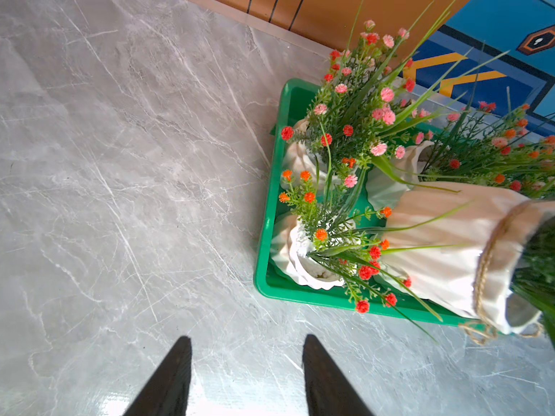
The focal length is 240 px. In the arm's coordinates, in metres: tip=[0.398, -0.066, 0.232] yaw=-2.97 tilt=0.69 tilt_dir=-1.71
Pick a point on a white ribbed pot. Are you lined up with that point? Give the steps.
White ribbed pot: pixel (384, 189)
Spot straight below the gripper: (207, 288)
Error right in the image ≈ 0.233 m
Error up in the image ≈ 0.122 m
Image right, in the arm's axes = (cos(yaw), sin(yaw)) = (cos(-2.97), sin(-2.97)) = (-0.985, -0.171)
Image up, in the arm's axes = (-sin(yaw), cos(yaw)) = (0.171, -0.985)
Move = error right × image right + error up × image up = 0.233 × (-0.985, -0.171) + 0.122 × (0.171, -0.985) = (-0.209, -0.160) m
New position = tip + move = (0.398, -0.066) + (-0.209, -0.160) = (0.189, -0.226) m
Distance to move = √((-0.209)² + (-0.160)²) = 0.263 m
Lined up (within 0.02 m)? 0.263 ≥ 0.02, so no
